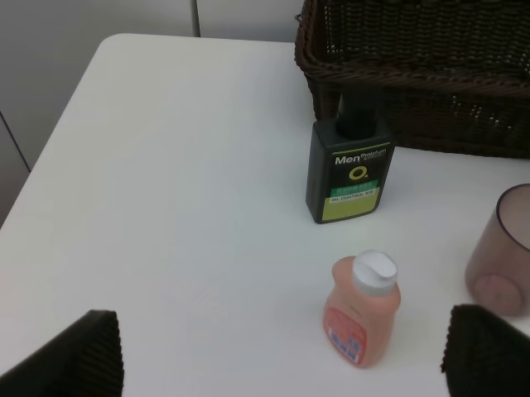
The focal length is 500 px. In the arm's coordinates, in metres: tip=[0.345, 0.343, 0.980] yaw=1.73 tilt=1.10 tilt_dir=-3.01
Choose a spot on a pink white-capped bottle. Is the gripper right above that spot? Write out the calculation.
Pink white-capped bottle: pixel (360, 318)
Where the gripper would land: below the image
Error right in the image ≈ 0.081 m
Error up in the image ≈ 0.123 m
Image right, in the arm's axes = (cos(yaw), sin(yaw)) = (cos(1.73), sin(1.73)) = (-0.159, 0.987)
Image up, in the arm's axes = (-sin(yaw), cos(yaw)) = (-0.987, -0.159)
Move = error right × image right + error up × image up = 0.081 × (-0.159, 0.987) + 0.123 × (-0.987, -0.159) = (-0.134, 0.060) m
Target = tip + move = (0.345, 0.343) + (-0.134, 0.060) = (0.211, 0.403) m
Distance to move = √((-0.134)² + 0.060²) = 0.147 m
Lined up (within 0.02 m)? 0.147 ≥ 0.02, so no
